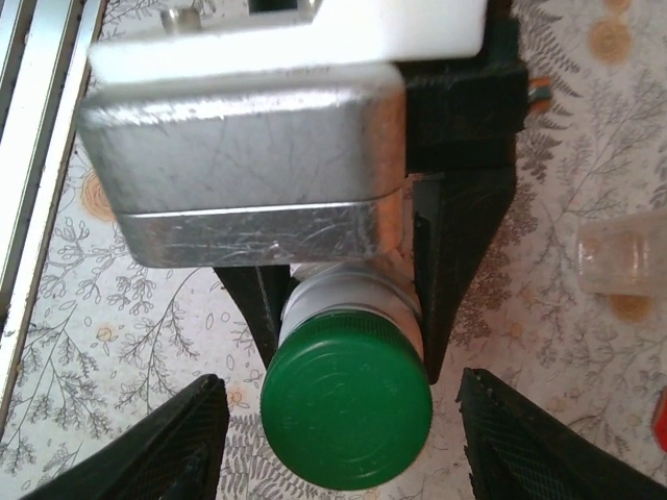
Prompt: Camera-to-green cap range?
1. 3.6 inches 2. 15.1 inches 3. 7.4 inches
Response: 1.

